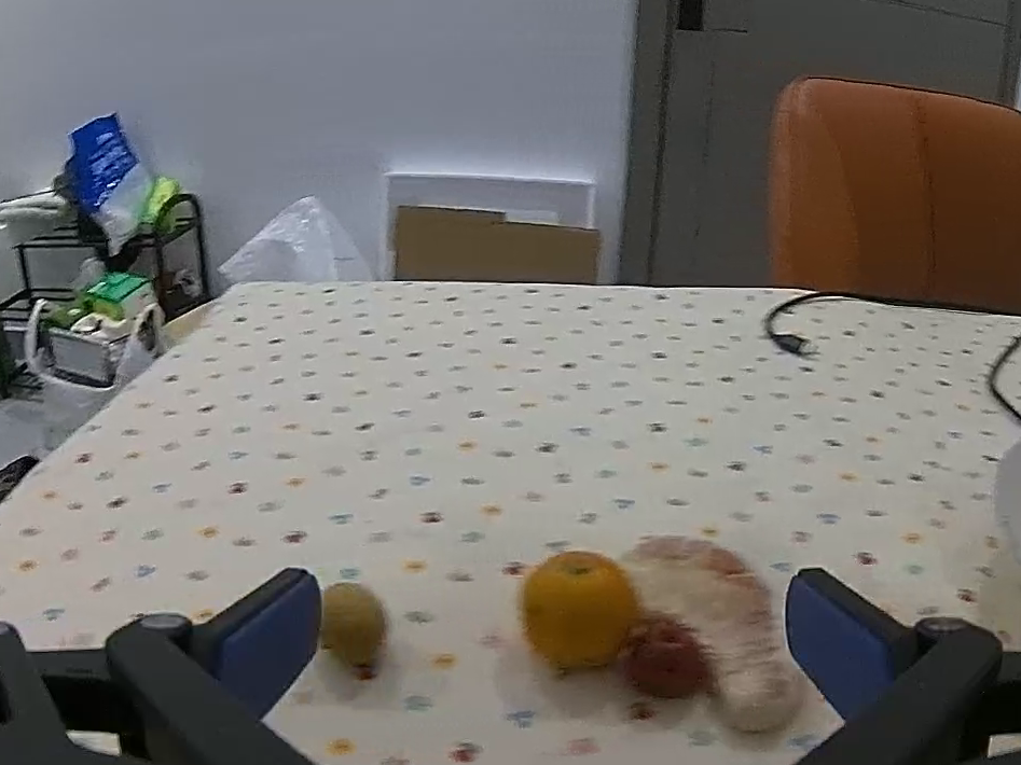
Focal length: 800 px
If the small yellow-green round fruit at <353, 620> and the small yellow fruit at <580, 604> traded places in a tray, with the small yellow fruit at <580, 604> moving to where the small yellow-green round fruit at <353, 620> is, which way in the image would the small yellow fruit at <580, 604> move, right or left? Answer: left
As a diptych made by cutting this image in two, which panel omits the small yellow-green round fruit at <353, 620>, left or right? Answer: right
